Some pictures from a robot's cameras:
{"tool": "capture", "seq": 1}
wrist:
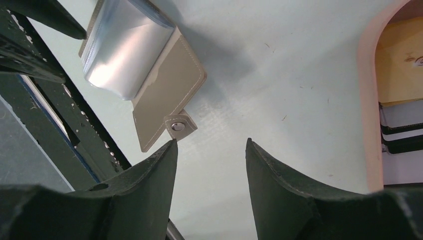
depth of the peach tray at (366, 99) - 16.2 cm.
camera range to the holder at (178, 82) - 18.7 cm.
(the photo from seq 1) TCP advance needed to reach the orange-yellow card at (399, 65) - 4.0 cm.
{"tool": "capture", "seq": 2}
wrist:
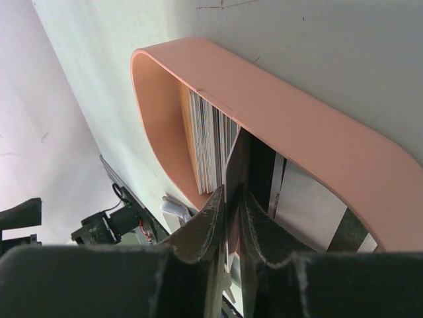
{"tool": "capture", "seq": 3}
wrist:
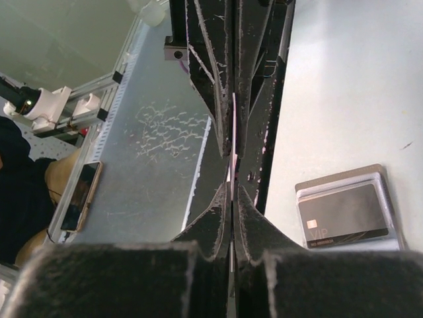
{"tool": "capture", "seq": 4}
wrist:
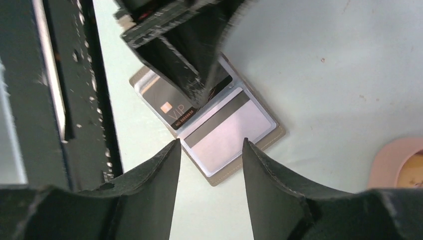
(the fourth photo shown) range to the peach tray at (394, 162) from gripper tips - 17.6 cm.
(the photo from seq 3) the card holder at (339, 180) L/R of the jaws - Right.
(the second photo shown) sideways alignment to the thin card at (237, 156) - 0.3 cm right.
